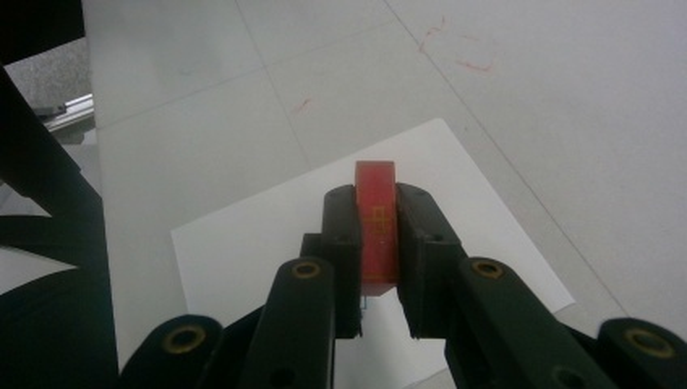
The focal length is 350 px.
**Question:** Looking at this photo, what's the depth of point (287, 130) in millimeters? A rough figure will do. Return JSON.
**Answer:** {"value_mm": 194}

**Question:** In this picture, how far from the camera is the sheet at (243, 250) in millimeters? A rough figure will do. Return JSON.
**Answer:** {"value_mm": 165}

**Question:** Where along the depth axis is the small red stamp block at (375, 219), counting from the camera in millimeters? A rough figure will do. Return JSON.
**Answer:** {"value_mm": 94}

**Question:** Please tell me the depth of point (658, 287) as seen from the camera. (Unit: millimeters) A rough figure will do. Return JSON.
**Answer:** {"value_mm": 142}

